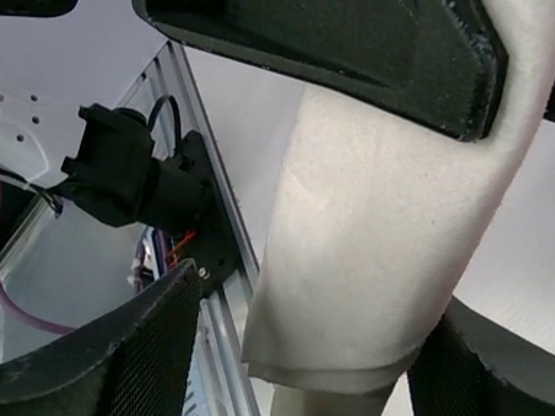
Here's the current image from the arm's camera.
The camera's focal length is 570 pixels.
Prompt: What's the camera depth reading for the spot at pixel <291, 405> in centimeters? No need to be exact. Leave out the unit.
Response: 13

Prompt: From the camera's viewpoint, is the napkin @ <400, 193> closer in than the spot at pixel <223, 13>? Return a boolean.
Response: True

Prompt: I want to know how far the spot at pixel <506, 390> is from the camera. Answer in centimeters. No need to be exact. Leave out the unit.
Response: 7

Prompt: When you look at this photo, can you tell me which of the two, the spot at pixel <515, 73> or the spot at pixel <328, 315>, is positioned farther away from the camera that took it?
Response: spot at pixel <328, 315>

Prompt: Please tell me the depth of the spot at pixel <318, 303> as seen from the camera. Answer in centimeters. No need to be exact. Leave out the unit.
Response: 11

